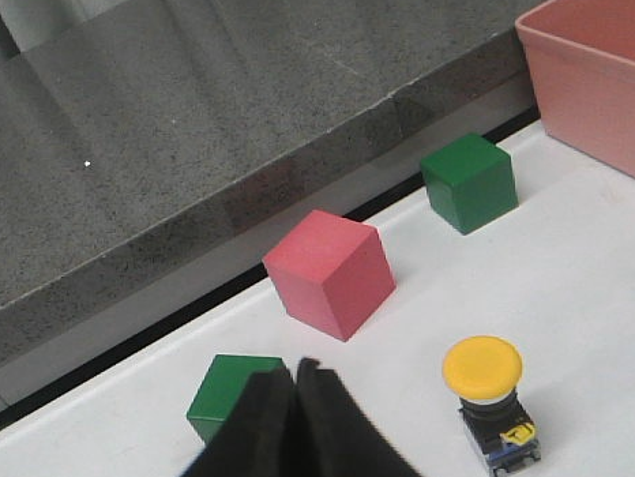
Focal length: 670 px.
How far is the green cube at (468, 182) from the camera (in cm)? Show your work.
Actual span: about 7.1 cm
Edge pixels: (431, 204), (510, 159)
Apparent span = sqrt((510 - 431)^2 + (204 - 159)^2) = 91 px
Depth = focal length * actual span / apparent span = 670 * 7.1 / 91 = 52.3 cm
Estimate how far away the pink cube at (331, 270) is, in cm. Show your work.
Actual span: about 8.2 cm
Edge pixels: (292, 231), (373, 312)
Apparent span = sqrt((373 - 292)^2 + (312 - 231)^2) = 115 px
Depth = focal length * actual span / apparent span = 670 * 8.2 / 115 = 47.8 cm
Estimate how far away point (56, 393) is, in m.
0.54
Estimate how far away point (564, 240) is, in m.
0.47
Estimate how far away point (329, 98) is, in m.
0.54
